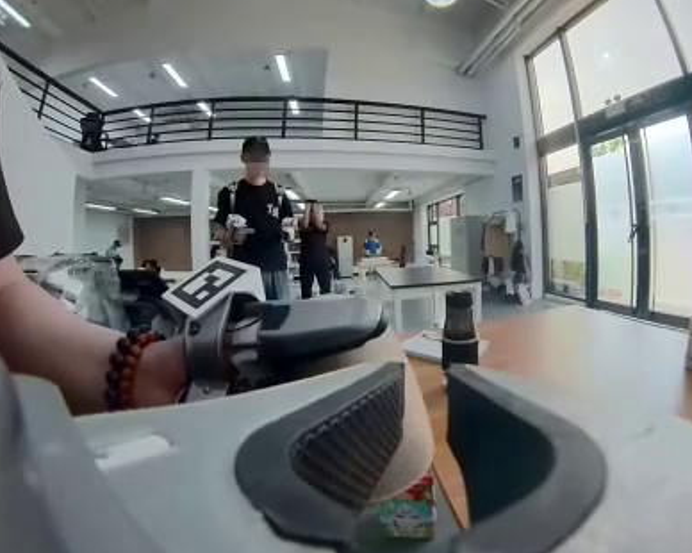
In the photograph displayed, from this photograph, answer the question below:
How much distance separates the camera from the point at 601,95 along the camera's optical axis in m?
1.901

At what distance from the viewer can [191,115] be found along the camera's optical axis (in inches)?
171.59

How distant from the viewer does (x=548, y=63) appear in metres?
2.652

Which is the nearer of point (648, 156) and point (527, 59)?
point (648, 156)

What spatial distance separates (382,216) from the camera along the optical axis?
7334mm

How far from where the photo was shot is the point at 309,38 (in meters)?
4.139

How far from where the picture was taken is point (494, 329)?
95.9 cm

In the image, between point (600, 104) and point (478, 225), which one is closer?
point (600, 104)

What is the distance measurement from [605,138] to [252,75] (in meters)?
7.336

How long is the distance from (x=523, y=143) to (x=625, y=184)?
183.8 cm

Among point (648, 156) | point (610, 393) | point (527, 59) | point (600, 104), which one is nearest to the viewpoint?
point (610, 393)

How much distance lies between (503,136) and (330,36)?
389.5 centimetres

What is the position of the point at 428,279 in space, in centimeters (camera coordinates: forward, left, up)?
(223.4, -69.5, -3.5)

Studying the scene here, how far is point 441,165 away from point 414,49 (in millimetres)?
2595

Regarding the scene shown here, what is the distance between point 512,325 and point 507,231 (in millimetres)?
3446

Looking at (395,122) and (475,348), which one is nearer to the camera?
(475,348)

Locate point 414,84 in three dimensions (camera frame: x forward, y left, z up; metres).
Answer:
(4.236, -1.131, 3.647)

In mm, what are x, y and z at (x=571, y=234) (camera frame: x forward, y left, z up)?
(2979, -3220, 516)

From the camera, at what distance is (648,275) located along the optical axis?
1782 millimetres

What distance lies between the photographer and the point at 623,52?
1.372 meters

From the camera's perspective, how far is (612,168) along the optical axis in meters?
2.039

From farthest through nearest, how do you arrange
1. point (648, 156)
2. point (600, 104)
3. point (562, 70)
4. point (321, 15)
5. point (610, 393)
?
point (321, 15) > point (562, 70) > point (600, 104) > point (648, 156) > point (610, 393)

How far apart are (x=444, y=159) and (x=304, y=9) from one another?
13.697 ft
